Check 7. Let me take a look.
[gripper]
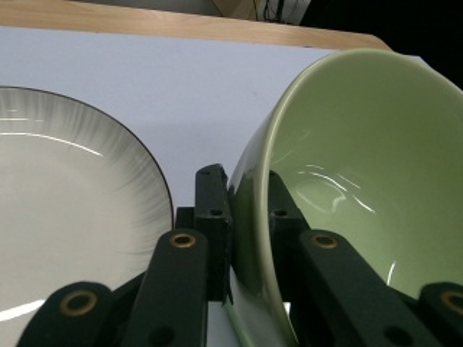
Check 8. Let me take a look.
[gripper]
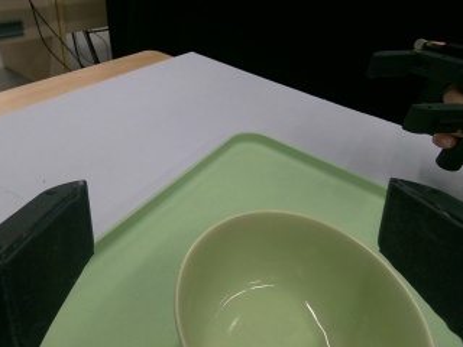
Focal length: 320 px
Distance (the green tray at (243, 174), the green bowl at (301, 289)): 145 millimetres
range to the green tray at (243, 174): 332 millimetres
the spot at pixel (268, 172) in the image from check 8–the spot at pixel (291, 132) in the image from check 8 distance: 103 millimetres
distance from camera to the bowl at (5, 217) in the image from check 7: 174 millimetres
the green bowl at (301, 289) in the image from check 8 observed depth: 214 millimetres
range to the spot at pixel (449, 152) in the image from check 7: 115 millimetres
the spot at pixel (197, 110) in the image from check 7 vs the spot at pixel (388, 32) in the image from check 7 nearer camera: the spot at pixel (197, 110) in the image from check 7
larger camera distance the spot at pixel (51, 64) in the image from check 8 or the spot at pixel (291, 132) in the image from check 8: the spot at pixel (51, 64) in the image from check 8
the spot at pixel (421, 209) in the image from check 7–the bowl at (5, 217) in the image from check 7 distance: 213 millimetres
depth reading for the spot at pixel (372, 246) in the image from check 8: 282 millimetres
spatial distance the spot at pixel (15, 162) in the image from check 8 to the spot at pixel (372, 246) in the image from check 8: 337 millimetres
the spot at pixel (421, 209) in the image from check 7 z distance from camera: 127 millimetres
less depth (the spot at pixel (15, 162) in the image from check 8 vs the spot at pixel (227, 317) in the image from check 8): the spot at pixel (227, 317) in the image from check 8
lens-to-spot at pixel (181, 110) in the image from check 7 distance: 293 millimetres
